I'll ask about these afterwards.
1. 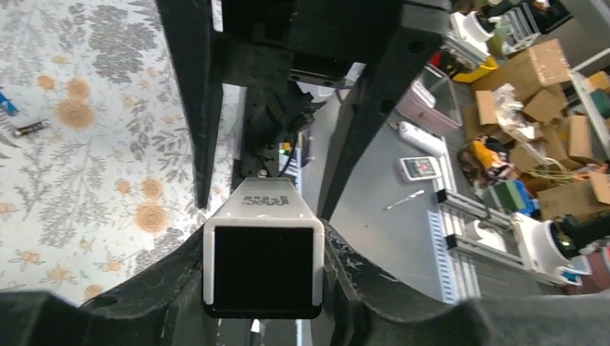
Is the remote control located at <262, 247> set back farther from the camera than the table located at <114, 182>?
no
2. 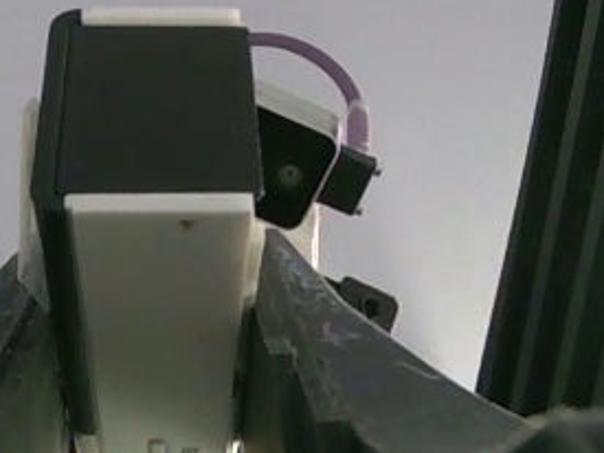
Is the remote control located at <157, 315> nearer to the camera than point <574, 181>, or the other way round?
remote control located at <157, 315>
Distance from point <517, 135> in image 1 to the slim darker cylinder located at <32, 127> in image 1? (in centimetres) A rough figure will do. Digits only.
324
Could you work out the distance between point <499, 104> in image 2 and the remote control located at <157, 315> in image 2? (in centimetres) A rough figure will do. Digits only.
91
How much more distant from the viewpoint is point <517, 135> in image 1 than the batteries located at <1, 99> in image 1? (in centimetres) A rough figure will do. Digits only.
261
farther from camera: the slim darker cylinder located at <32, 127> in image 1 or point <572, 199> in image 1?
point <572, 199> in image 1
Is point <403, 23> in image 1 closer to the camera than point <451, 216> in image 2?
yes
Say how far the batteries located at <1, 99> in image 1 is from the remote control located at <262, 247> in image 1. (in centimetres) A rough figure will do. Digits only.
52
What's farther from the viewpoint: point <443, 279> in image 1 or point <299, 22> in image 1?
point <443, 279> in image 1
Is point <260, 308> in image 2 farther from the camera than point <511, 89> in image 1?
no
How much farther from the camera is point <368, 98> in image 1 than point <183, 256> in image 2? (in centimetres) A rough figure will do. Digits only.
9
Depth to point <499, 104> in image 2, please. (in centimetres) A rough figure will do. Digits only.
98
